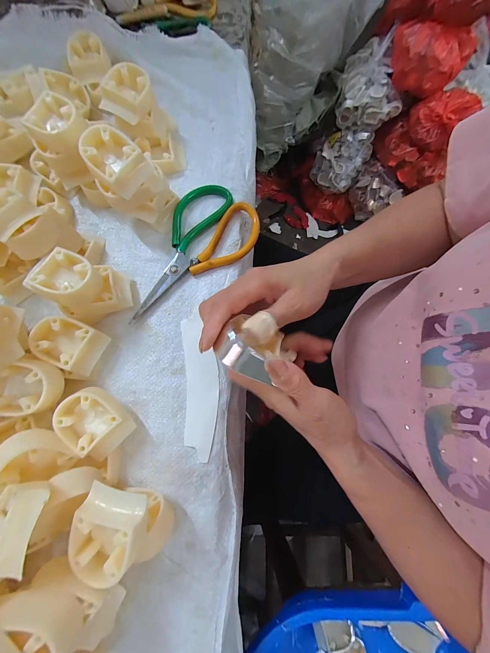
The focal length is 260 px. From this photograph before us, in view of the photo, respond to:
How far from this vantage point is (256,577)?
800 mm

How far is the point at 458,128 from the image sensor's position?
0.800ft

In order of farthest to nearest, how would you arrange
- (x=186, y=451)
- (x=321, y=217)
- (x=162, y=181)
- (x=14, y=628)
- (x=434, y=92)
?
(x=321, y=217) → (x=434, y=92) → (x=162, y=181) → (x=186, y=451) → (x=14, y=628)

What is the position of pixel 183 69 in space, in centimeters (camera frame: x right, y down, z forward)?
(-8.6, -35.9, 35.8)

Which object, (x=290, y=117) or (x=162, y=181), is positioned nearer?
(x=162, y=181)

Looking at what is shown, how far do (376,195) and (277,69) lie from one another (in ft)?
1.714

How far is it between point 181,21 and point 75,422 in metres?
0.563

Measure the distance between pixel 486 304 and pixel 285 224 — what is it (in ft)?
3.398

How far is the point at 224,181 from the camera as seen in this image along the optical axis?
331 millimetres

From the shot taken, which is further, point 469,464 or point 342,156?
point 342,156

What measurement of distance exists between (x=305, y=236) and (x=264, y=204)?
0.786 ft

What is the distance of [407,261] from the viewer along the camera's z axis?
0.938ft

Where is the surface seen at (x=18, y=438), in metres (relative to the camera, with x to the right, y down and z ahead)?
(-0.183, 0.091, 0.207)

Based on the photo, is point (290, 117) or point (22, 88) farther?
point (290, 117)

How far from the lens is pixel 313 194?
1088 mm

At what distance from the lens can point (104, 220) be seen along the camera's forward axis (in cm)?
31.8

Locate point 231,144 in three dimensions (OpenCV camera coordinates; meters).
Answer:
(-0.018, -0.244, 0.344)

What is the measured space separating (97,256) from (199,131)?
218 millimetres

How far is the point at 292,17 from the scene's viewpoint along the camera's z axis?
0.688 meters

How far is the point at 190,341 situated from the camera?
11.14 inches

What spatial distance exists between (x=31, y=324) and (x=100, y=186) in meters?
0.174

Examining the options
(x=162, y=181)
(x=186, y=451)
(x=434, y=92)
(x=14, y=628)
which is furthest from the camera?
(x=434, y=92)

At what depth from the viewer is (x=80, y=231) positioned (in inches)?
12.49
